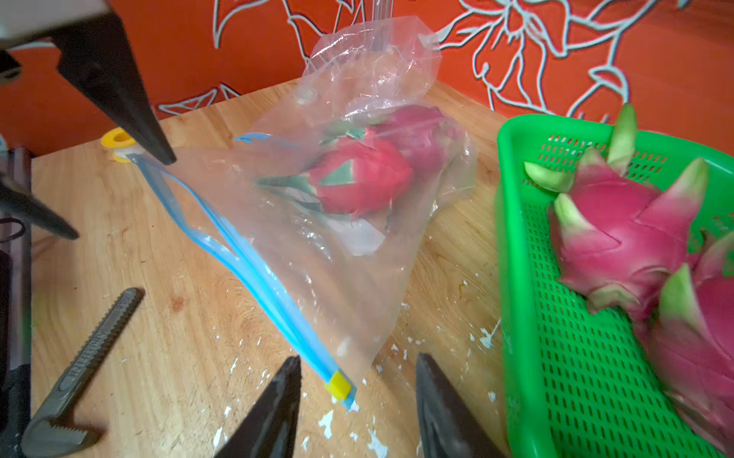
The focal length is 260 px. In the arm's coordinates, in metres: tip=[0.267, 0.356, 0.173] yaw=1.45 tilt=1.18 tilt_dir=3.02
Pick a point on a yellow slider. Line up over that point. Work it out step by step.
Yellow slider: pixel (338, 384)
Spot straight below the gripper: (357, 420)
Offset right in the image: about -0.013 m
Offset up in the image: about 0.010 m
Image right, in the arm's axes = (cos(yaw), sin(yaw)) = (cos(1.45), sin(1.45)) = (0.121, 0.993)
Image up, in the arm's axes = (-sin(yaw), cos(yaw)) = (-0.993, 0.121)
Move = offset right * image right + offset up * image up = -0.013 * (0.121, 0.993) + 0.010 * (-0.993, 0.121) = (-0.012, -0.012) m
Goal = tip + move = (0.267, 0.356) + (-0.012, -0.012) = (0.255, 0.344) m
Distance to move = sqrt((-0.012)^2 + (-0.012)^2) = 0.017 m
Lined up to begin with (within 0.02 m)? 0.017 < 0.02, so yes
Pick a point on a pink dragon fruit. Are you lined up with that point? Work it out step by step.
Pink dragon fruit: pixel (361, 178)
Spot straight below the gripper: (357, 420)
Offset right in the image: about 0.000 m
Offset up in the image: about 0.190 m
Image right, in the arm's axes = (cos(yaw), sin(yaw)) = (cos(1.45), sin(1.45)) = (0.121, 0.993)
Image up, in the arm's axes = (-sin(yaw), cos(yaw)) = (-0.993, 0.121)
Move = offset right * image right + offset up * image up = 0.000 * (0.121, 0.993) + 0.190 * (-0.993, 0.121) = (-0.189, 0.023) m
Goal = tip + move = (0.267, 0.356) + (-0.189, 0.023) = (0.078, 0.379) m
Distance to move = sqrt((-0.189)^2 + 0.023^2) = 0.190 m
Lined up (within 0.02 m)? 0.190 >= 0.02, so no
